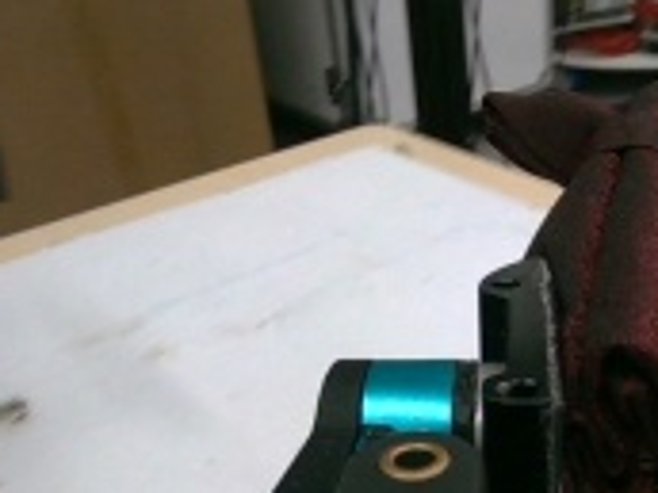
### the spot at (170, 1) or the spot at (411, 28) nearer to camera
spot at (411, 28)

### distance camera the spot at (86, 139)
Report lengths in millimeters. Digits only.
1932

### Does the spot at (181, 445) appear closer to the camera than the spot at (285, 196) in this picture? Write 1 for yes and 0 for no.
1

### Which object lies further away from the lens, the spot at (338, 449) or the spot at (384, 235)?
spot at (384, 235)

### Measure how far the spot at (86, 139) and the spot at (384, 235) are from each other. Report lengths in millimeters. Digits only.
1489

